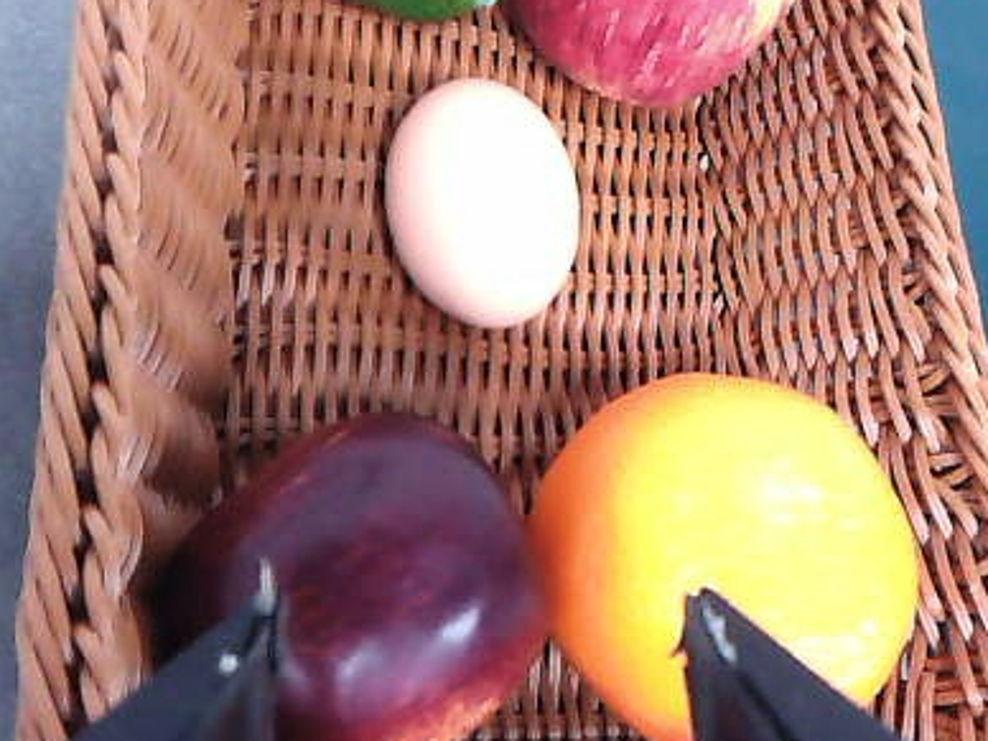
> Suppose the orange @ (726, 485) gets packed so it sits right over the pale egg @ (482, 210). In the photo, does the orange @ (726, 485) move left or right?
left
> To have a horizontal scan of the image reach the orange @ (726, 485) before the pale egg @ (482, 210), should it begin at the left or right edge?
right
